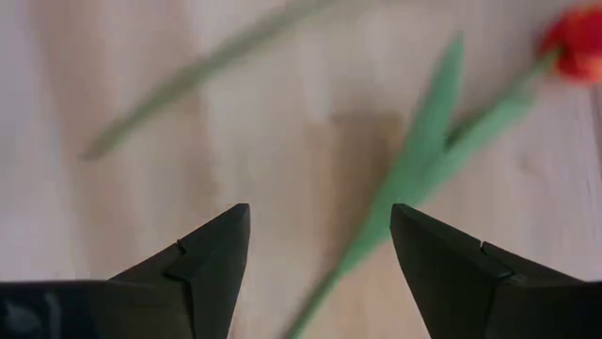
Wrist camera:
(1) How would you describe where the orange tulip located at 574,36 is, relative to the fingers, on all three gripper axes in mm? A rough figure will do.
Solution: Right by 106 mm, up by 62 mm and forward by 44 mm
